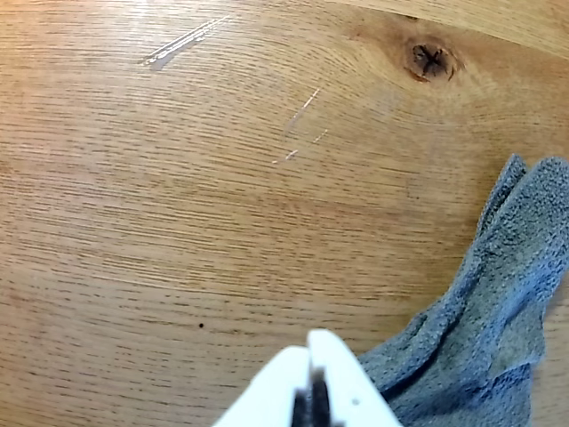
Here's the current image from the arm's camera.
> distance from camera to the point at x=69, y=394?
12.7cm
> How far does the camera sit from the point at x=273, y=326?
14.0cm
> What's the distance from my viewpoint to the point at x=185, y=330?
13.6cm
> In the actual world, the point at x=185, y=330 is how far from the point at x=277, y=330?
3.3cm
